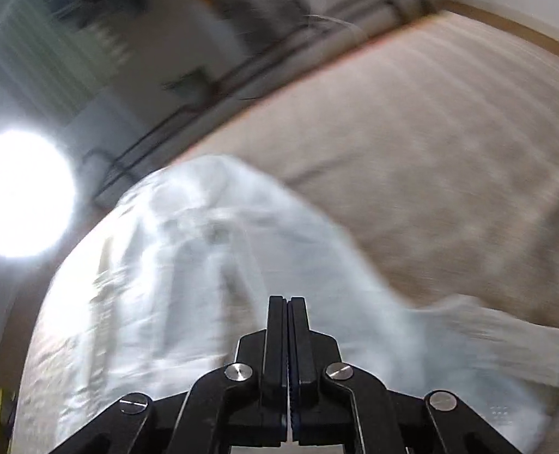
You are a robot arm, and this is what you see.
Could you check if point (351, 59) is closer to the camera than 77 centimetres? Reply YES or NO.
YES
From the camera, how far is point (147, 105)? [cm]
I'd estimate 147.4 centimetres.
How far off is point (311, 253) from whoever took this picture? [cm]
Close to 28.0 centimetres.
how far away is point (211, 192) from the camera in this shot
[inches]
Looks like 17.2 inches.
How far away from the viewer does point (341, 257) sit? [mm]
It's about 261 millimetres away.
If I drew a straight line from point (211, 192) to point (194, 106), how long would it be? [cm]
About 80.1 centimetres, straight-line.
